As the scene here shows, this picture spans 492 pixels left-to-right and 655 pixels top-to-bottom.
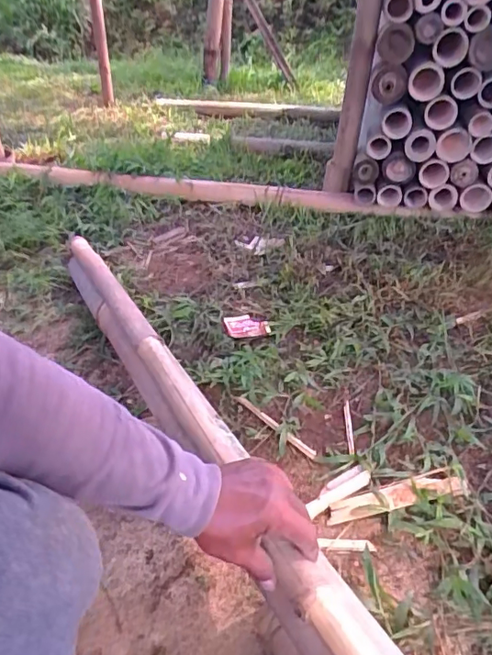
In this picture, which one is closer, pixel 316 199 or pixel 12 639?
pixel 12 639

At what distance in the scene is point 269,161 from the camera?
6.103 ft

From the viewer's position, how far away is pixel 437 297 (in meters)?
1.166

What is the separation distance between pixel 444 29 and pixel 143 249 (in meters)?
0.933

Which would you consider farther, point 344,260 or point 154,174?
point 154,174

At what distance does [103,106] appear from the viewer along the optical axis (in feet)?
8.759

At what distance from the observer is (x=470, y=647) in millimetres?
612

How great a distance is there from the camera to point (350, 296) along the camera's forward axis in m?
1.137

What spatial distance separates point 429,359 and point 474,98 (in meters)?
0.774

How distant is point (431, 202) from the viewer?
4.848ft

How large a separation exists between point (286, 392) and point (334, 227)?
0.679 meters

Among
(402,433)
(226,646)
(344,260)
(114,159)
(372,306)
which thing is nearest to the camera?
(226,646)

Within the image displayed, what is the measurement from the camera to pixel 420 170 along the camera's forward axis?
142.2 cm

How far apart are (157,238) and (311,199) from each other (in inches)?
18.84

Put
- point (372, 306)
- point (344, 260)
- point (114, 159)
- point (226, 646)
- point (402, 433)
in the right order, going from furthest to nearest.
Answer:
point (114, 159) → point (344, 260) → point (372, 306) → point (402, 433) → point (226, 646)

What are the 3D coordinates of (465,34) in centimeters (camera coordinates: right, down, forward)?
(55.5, -74.0, 130.0)

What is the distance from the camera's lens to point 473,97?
1.333 m

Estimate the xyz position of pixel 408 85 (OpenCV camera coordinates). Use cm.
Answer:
(43.1, -64.0, 136.4)

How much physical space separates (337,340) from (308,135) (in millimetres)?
1645

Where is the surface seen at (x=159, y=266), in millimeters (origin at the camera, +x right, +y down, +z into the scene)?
(-218, -153, 1295)

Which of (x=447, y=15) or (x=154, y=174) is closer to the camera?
(x=447, y=15)

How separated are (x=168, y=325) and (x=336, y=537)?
531mm

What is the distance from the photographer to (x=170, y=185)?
5.288ft
